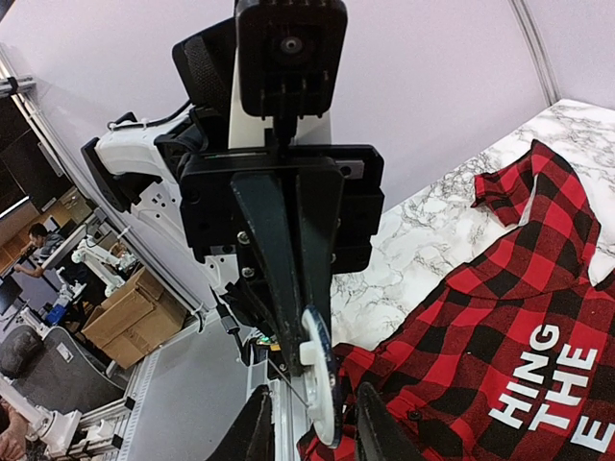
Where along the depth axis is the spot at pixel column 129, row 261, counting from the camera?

114.4 cm

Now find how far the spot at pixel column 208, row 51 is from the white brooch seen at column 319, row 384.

18.4 cm

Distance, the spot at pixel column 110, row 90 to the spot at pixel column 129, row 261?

78.3 cm

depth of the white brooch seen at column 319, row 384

8.2 cm

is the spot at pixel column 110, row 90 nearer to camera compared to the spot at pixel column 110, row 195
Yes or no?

No

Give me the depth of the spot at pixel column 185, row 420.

51.0 cm

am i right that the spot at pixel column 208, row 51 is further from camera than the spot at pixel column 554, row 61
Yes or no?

No

